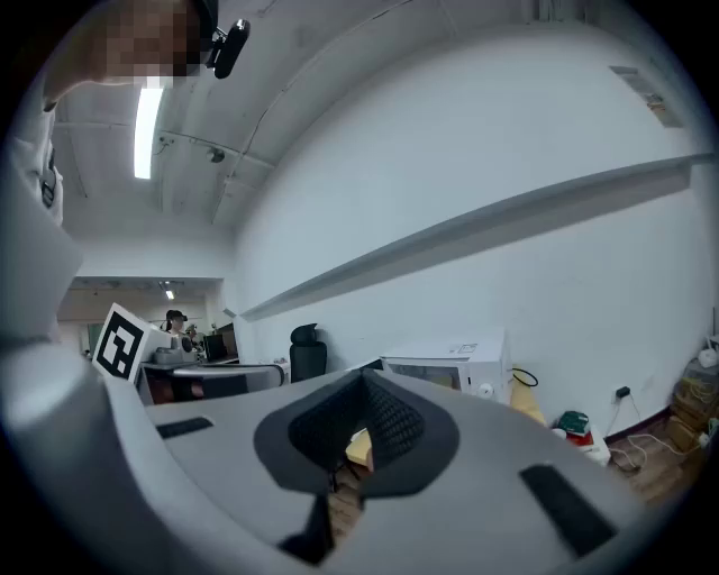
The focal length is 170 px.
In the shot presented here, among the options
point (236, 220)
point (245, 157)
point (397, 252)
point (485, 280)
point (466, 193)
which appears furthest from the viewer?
point (236, 220)

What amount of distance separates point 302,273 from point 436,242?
100.0 cm

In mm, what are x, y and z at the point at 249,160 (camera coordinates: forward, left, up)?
(1497, 1340, 1509)

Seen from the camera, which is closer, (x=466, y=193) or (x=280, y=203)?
(x=466, y=193)

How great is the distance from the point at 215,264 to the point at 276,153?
2.046 metres

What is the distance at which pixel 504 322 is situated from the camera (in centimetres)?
68.5

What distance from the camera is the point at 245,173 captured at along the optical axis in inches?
66.97

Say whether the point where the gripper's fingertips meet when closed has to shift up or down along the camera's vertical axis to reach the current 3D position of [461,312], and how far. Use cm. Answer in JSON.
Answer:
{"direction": "down", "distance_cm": 7.9}

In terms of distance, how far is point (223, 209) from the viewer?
215.8 cm

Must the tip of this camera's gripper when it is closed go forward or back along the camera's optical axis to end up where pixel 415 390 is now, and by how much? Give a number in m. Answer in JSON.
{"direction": "back", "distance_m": 0.031}

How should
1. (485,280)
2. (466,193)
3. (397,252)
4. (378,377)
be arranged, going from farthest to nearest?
1. (397,252)
2. (485,280)
3. (466,193)
4. (378,377)

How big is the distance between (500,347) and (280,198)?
210.0 cm

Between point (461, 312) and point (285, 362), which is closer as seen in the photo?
point (461, 312)

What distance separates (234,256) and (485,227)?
11.464ft

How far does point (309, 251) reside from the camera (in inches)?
49.77

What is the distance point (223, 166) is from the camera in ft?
5.013

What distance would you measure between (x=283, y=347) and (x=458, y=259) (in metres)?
1.950

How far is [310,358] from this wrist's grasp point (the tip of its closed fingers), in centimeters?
134.7

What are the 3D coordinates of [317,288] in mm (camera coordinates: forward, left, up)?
(1446, 402, -4)

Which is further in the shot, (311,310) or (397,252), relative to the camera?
(311,310)

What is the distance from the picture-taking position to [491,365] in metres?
0.338

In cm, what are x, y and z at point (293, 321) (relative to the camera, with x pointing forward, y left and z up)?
(167.6, 72.7, -35.6)

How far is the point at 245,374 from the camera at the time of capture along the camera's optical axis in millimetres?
122

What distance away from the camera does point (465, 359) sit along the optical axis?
1.368 ft

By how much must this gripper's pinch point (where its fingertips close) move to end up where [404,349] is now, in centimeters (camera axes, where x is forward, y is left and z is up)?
(55.3, -17.6, -20.1)

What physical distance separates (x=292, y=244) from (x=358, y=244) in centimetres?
74.4

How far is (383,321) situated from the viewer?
3.550 ft
